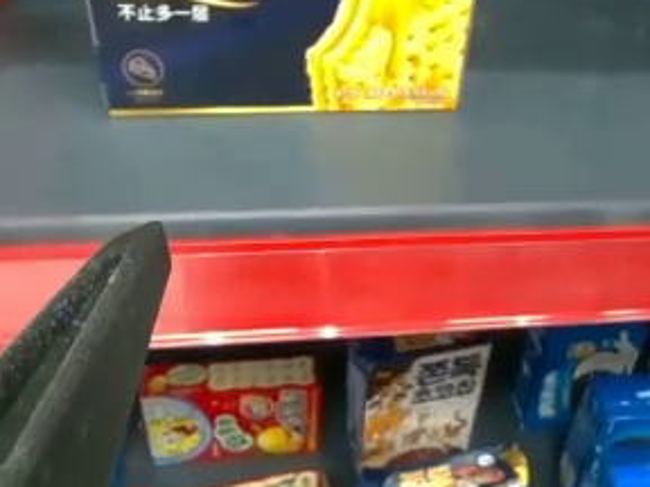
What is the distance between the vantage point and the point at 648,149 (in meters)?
0.330

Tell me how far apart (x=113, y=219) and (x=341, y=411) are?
1.495 ft

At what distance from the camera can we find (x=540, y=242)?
27.8cm

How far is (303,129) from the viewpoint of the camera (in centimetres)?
32.5

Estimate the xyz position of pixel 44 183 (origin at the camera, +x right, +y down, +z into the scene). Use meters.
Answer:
(-0.104, -0.022, 0.287)

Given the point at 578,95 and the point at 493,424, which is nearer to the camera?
the point at 578,95

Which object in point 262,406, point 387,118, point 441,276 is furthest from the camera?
point 262,406

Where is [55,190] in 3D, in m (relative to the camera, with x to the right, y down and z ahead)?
(-0.099, -0.019, 0.284)

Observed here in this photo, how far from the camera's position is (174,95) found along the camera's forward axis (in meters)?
0.326

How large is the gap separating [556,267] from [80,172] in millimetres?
188

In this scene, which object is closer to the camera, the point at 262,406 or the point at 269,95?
the point at 269,95

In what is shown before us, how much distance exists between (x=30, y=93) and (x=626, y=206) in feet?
0.849

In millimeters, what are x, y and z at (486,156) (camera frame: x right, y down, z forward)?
(70, -37, 315)

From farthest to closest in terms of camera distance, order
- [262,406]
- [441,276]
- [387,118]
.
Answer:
[262,406]
[387,118]
[441,276]

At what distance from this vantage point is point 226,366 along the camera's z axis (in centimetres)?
62.0

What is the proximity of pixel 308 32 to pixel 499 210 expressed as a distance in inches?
4.33

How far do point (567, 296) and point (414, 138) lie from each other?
96 mm

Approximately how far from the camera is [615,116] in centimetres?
35.1

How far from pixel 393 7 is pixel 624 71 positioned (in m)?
0.153

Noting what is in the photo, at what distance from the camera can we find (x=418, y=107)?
34.0cm

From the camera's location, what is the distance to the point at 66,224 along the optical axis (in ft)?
0.889

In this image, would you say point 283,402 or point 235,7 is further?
point 283,402

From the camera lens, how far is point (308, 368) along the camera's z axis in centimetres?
62.6
